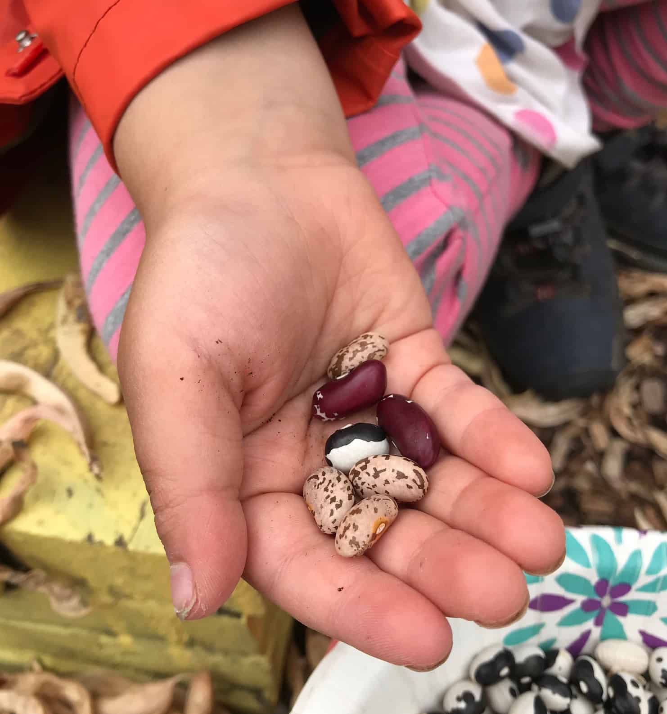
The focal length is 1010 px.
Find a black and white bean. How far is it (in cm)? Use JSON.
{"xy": [355, 445], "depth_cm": 20.3}
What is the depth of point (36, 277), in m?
0.288
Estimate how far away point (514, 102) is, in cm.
28.3
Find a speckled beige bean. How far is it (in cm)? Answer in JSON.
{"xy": [389, 477], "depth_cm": 19.6}
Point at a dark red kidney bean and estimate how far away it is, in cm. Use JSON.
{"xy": [350, 392], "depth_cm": 20.4}
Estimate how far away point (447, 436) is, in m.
0.202
